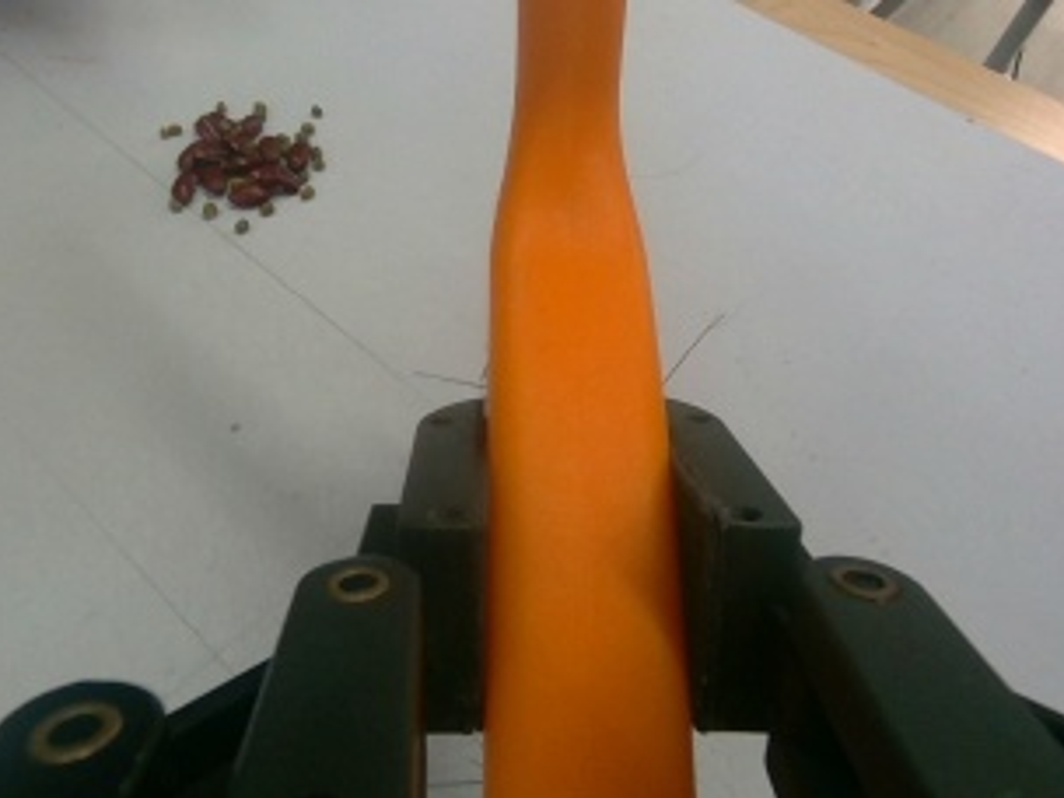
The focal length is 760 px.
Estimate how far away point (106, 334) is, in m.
0.238
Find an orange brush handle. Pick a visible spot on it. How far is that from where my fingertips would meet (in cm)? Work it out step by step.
Where the fingertips would meet: pixel (556, 463), depth ≈ 11.2 cm
Orange brush handle: pixel (586, 666), depth ≈ 7.9 cm
Forward = object depth - fingertip depth = 7.9 - 11.2 = -3.3 cm
Right of the fingertips ≈ 0.1 cm
Down from the fingertips ≈ 1.9 cm
Straight-line distance = sqrt(forward^2 + right^2 + down^2) = sqrt((-3.3)^2 + 0.1^2 + 1.9^2) = 3.8 cm
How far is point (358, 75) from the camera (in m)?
0.328
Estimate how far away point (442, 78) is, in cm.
33.3
